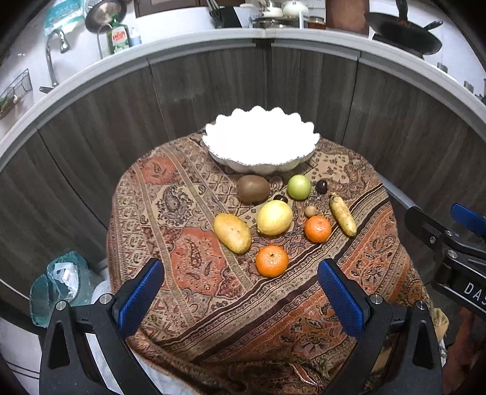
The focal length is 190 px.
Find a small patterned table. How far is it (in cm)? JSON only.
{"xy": [197, 267], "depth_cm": 28.3}
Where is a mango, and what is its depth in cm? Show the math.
Position in the image: (232, 232)
Edges: (216, 215), (249, 248)
Apparent size = sqrt((249 - 216)^2 + (248 - 215)^2) = 47 px
Physical size: about 7.7 cm
Distance = focal length * physical size / apparent size = 190 * 7.7 / 47 = 31.1 cm
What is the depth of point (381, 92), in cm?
31.9
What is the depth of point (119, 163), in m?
0.530
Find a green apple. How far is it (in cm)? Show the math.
Position in the image: (298, 187)
Edges: (297, 200), (301, 174)
Apparent size = sqrt((301 - 297)^2 + (200 - 174)^2) = 26 px
Physical size: about 5.1 cm
Distance = focal length * physical size / apparent size = 190 * 5.1 / 26 = 37.3 cm
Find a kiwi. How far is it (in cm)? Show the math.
Position in the image: (253, 188)
Edges: (237, 190), (270, 189)
Apparent size = sqrt((270 - 237)^2 + (190 - 189)^2) = 33 px
Physical size: about 6.2 cm
Distance = focal length * physical size / apparent size = 190 * 6.2 / 33 = 35.7 cm
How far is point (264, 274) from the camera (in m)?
0.254
